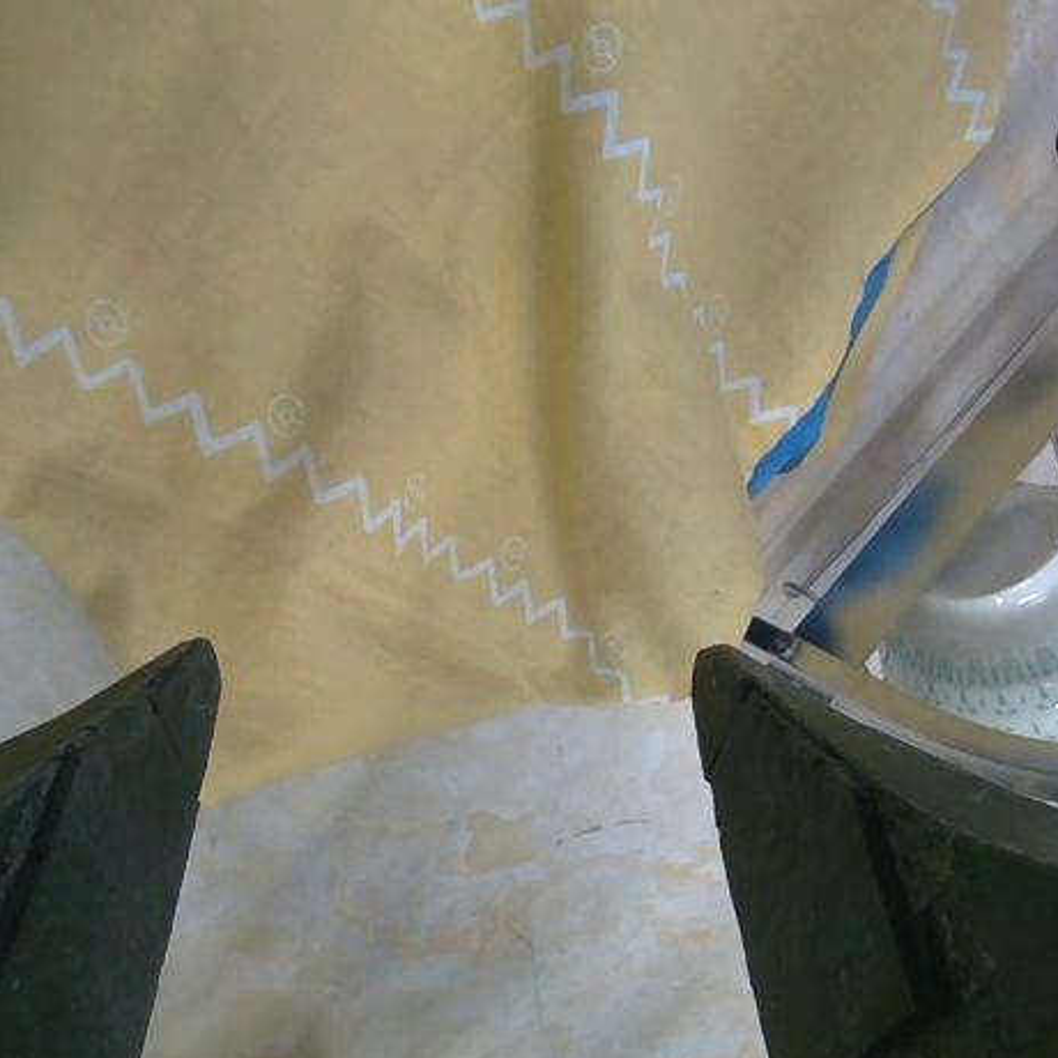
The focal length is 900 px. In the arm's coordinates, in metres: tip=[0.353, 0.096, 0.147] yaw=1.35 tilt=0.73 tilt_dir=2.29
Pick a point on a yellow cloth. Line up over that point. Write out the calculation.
Yellow cloth: pixel (371, 334)
Where the gripper would land: (277, 521)
Gap right in the picture ≈ 0.030 m
Gap up in the picture ≈ 0.048 m
Picture right, in the arm's axes = (cos(yaw), sin(yaw)) = (cos(1.35), sin(1.35)) = (0.219, 0.976)
Picture up, in the arm's axes = (-sin(yaw), cos(yaw)) = (-0.976, 0.219)
Move = gap right · picture right + gap up · picture up = 0.030 · (0.219, 0.976) + 0.048 · (-0.976, 0.219) = (-0.040, 0.040) m
Goal = tip + move = (0.353, 0.096) + (-0.040, 0.040) = (0.313, 0.136) m
Distance to move = √((-0.040)² + 0.040²) = 0.057 m
Lined up before the move (within 0.02 m)? 0.057 ≥ 0.02, so no
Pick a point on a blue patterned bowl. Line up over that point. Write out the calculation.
Blue patterned bowl: pixel (1040, 638)
Where the gripper would land: (277, 521)
Gap right in the picture ≈ 0.213 m
Gap up in the picture ≈ -0.045 m
Picture right, in the arm's axes = (cos(yaw), sin(yaw)) = (cos(1.35), sin(1.35)) = (0.219, 0.976)
Picture up, in the arm's axes = (-sin(yaw), cos(yaw)) = (-0.976, 0.219)
Move = gap right · picture right + gap up · picture up = 0.213 · (0.219, 0.976) + (-0.045) · (-0.976, 0.219) = (0.091, 0.198) m
Goal = tip + move = (0.353, 0.096) + (0.091, 0.198) = (0.444, 0.294) m
Distance to move = √(0.091² + 0.198²) = 0.218 m
Lined up before the move (within 0.02 m)? 0.218 ≥ 0.02, so no
